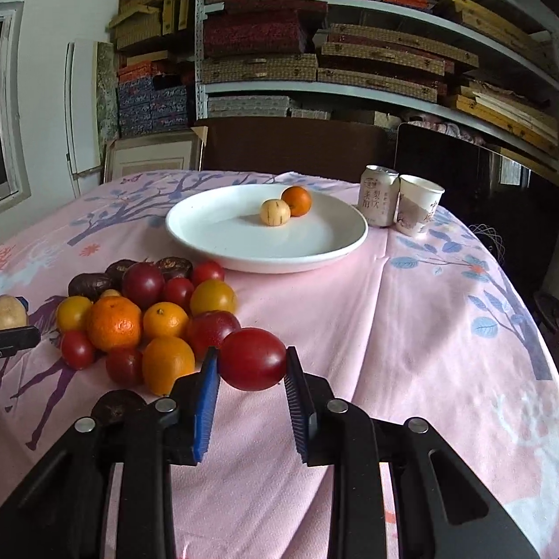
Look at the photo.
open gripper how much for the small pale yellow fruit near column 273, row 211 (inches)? 1.6
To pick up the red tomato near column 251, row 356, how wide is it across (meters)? 0.028
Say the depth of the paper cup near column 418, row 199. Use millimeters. 325
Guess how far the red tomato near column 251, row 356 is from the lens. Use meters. 0.105
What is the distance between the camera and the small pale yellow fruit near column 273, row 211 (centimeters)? 35.1
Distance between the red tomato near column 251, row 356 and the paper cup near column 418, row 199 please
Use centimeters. 35.9
